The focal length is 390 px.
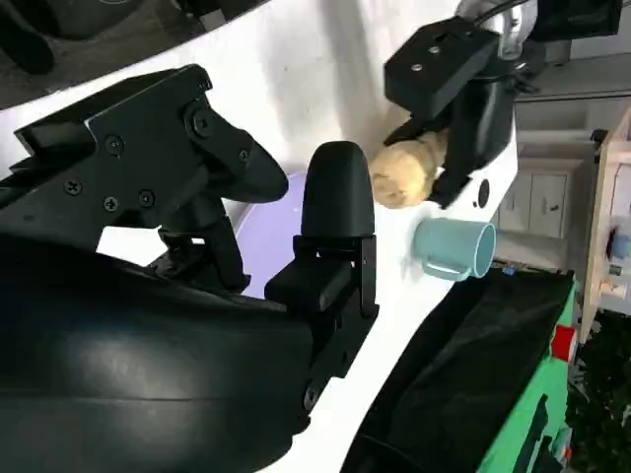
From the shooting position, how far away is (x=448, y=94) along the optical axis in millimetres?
264

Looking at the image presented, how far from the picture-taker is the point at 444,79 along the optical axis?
0.850 ft

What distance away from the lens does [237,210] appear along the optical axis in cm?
33.1

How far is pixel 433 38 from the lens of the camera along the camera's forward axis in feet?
0.918

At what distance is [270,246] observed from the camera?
0.366 meters

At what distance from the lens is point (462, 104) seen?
0.320m

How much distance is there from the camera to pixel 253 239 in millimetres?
348

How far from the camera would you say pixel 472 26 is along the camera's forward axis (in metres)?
0.280

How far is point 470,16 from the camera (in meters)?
0.292
